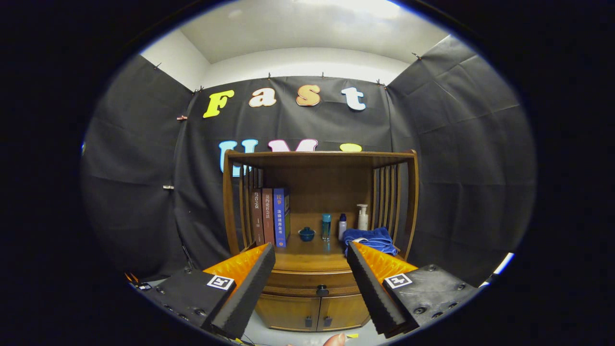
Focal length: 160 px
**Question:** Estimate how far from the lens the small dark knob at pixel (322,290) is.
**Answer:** Somewhere near 36.5 centimetres.

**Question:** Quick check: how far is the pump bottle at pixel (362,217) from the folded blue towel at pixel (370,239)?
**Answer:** Somewhere around 17.1 centimetres.

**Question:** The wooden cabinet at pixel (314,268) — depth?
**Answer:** Somewhere near 40.2 centimetres.

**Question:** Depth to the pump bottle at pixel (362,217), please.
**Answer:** Depth: 64.0 centimetres.

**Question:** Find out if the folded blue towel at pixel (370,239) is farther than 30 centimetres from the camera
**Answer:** yes

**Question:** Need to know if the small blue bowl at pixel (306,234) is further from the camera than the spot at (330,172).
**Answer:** no

